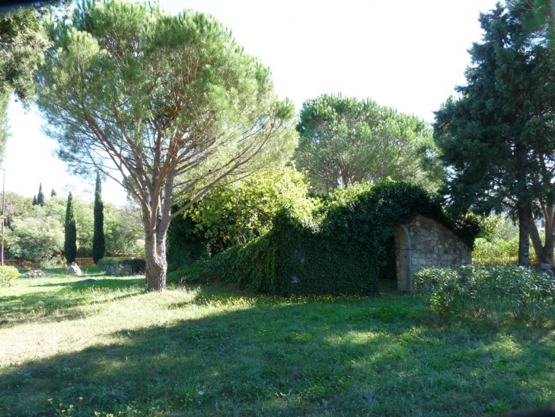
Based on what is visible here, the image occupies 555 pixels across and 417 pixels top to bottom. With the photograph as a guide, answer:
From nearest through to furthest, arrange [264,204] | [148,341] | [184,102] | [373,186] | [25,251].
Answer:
[148,341] < [184,102] < [373,186] < [264,204] < [25,251]

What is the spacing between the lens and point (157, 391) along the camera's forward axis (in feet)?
14.3

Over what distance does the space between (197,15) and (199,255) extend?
1125 cm

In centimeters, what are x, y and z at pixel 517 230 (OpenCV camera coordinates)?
(1670, 153, 2883)

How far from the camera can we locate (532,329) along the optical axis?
700 centimetres

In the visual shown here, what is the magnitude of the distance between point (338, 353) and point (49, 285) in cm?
1620

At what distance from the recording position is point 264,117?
40.5 feet

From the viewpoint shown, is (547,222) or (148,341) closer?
(148,341)

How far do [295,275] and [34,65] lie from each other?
29.3 feet

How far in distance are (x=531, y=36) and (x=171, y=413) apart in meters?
13.5

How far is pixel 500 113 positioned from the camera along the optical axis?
14624 mm

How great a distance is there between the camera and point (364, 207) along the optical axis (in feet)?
42.4

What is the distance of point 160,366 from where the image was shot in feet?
17.1

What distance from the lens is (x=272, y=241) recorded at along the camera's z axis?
12.7 m

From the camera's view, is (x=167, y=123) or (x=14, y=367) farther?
(x=167, y=123)

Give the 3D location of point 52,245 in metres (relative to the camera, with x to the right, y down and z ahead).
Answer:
(-20.77, 3.36, 38.11)

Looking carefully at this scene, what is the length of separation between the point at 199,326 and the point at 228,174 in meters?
6.52

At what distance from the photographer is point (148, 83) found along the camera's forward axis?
10.4 m

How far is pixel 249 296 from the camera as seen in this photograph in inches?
482

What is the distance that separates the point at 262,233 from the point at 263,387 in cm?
1042

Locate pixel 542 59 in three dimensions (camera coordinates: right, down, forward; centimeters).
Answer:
(882, -497, 1378)

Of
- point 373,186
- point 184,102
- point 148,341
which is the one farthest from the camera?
point 373,186
